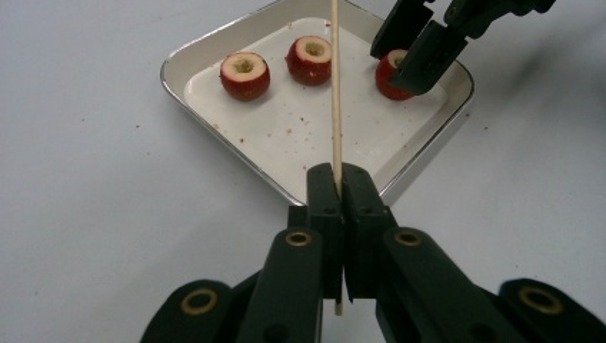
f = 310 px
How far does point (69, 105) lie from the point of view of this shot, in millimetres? about 185 millimetres
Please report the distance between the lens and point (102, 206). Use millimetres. about 151 millimetres
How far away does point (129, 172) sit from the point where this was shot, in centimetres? about 16.2 centimetres
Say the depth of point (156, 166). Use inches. about 6.5 inches
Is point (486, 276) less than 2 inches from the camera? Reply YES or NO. NO
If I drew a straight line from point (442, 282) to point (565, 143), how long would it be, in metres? about 0.201 metres
